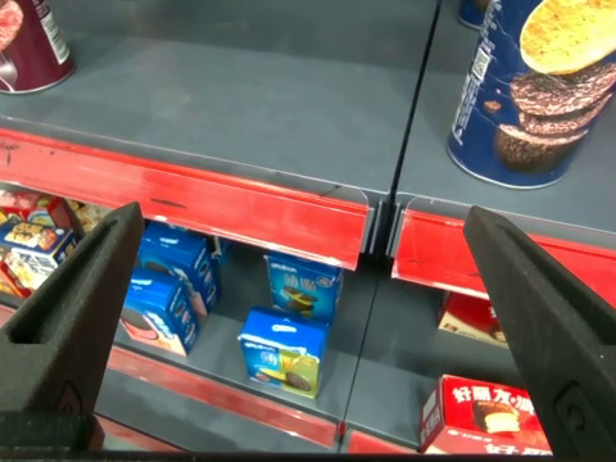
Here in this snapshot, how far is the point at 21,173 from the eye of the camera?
29.8cm

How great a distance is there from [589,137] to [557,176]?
54 millimetres

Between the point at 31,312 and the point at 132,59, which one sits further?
the point at 132,59

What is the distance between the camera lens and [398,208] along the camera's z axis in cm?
23.5

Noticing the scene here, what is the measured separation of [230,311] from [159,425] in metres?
0.29

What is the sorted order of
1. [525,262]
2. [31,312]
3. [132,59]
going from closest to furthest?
[31,312], [525,262], [132,59]

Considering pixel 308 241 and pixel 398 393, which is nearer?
pixel 308 241

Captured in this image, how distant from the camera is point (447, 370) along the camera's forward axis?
57.1 centimetres

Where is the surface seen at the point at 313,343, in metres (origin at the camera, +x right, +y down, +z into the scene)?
(0.006, 0.127, 0.475)

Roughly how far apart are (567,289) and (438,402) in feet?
1.38

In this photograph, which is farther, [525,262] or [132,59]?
[132,59]

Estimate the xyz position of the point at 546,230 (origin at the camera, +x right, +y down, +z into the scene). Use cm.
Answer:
(12.2, 0.0, 22.4)

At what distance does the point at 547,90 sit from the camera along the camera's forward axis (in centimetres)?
19.5

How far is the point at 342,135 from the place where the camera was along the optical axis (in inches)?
10.82

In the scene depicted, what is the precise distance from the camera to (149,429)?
2.406 feet

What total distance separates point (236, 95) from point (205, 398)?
1.470 ft

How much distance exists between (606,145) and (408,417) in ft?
1.30

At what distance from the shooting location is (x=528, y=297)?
0.315ft

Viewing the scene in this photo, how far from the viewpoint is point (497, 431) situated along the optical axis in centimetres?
43.4

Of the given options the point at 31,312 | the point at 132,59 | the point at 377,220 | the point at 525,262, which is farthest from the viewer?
the point at 132,59

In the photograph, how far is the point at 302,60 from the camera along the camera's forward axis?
0.34 metres

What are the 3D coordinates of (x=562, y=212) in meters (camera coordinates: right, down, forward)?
(0.132, -0.010, 0.227)

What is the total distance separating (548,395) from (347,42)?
32.8 centimetres
